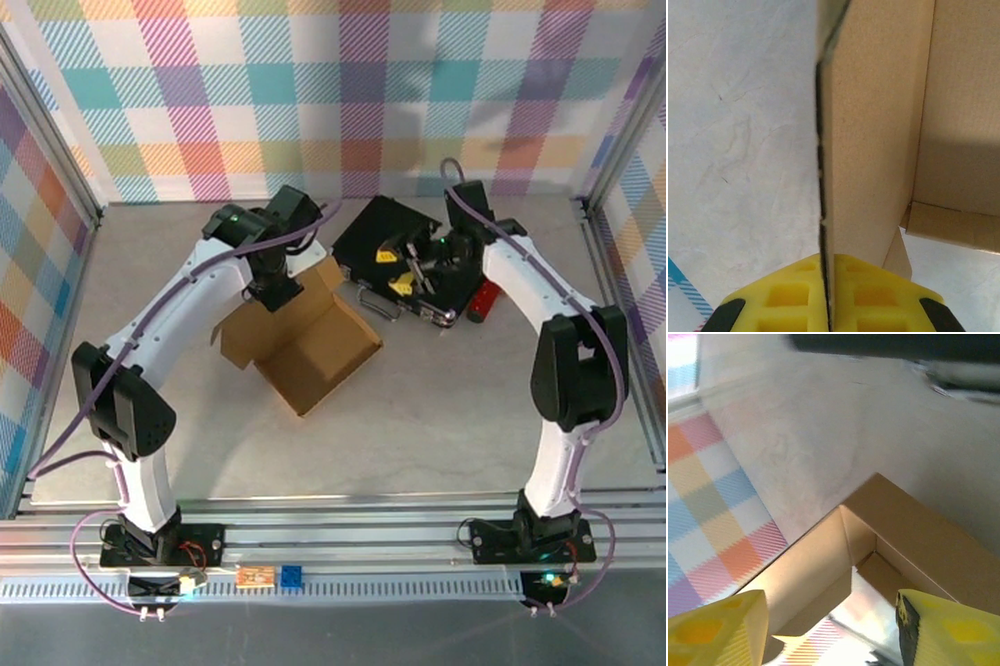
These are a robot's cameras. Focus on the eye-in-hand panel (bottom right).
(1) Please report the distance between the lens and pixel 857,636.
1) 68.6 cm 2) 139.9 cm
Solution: 1) 68.6 cm
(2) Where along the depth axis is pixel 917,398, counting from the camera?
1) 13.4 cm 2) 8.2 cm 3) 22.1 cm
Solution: 3) 22.1 cm
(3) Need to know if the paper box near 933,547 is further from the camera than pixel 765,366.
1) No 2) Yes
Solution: 1) No
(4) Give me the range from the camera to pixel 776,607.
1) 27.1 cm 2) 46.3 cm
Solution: 1) 27.1 cm
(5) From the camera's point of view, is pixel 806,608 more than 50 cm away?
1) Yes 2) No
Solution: 2) No
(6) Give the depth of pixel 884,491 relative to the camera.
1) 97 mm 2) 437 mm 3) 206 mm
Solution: 3) 206 mm
